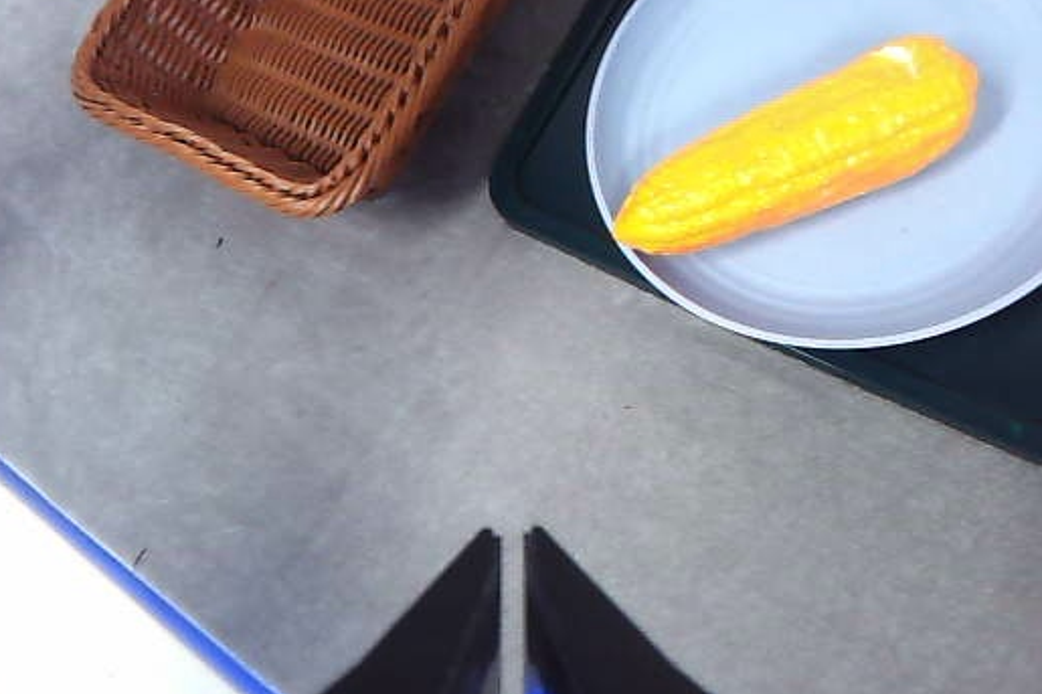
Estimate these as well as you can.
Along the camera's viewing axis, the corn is 33 centimeters out.
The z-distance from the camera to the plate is 34 centimeters.
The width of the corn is 4 centimeters.
